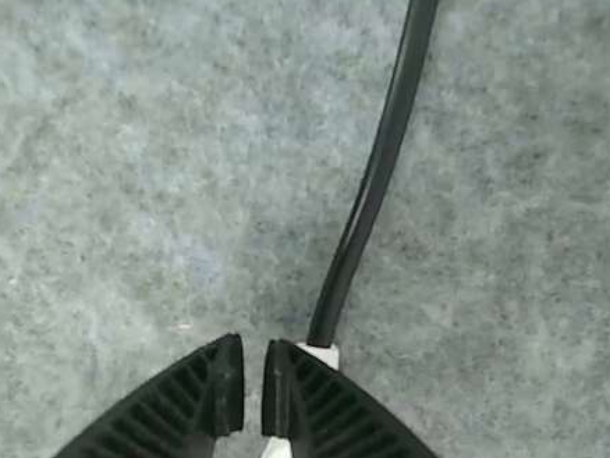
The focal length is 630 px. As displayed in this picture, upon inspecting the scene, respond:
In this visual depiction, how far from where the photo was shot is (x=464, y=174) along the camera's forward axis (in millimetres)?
136

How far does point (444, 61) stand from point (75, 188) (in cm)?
8.1

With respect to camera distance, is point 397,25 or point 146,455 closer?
point 146,455

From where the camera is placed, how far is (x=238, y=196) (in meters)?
0.133

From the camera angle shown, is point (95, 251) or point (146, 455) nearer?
point (146, 455)

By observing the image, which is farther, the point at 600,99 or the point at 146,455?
the point at 600,99

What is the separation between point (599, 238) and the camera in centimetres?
14.0

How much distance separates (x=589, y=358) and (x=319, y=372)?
0.068 metres

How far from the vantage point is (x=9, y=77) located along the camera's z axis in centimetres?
12.6

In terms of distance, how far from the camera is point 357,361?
139 millimetres

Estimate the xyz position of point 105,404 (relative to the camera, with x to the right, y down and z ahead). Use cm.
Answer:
(-4.4, 3.8, 13.5)

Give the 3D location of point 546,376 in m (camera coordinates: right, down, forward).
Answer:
(0.054, 0.033, 0.143)

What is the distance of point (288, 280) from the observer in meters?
0.136

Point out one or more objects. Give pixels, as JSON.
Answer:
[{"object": "black cable", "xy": [389, 158]}]

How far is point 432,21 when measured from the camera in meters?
0.131

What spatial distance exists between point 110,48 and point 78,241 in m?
0.040

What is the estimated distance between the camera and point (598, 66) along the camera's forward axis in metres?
0.136

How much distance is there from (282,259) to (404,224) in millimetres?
27
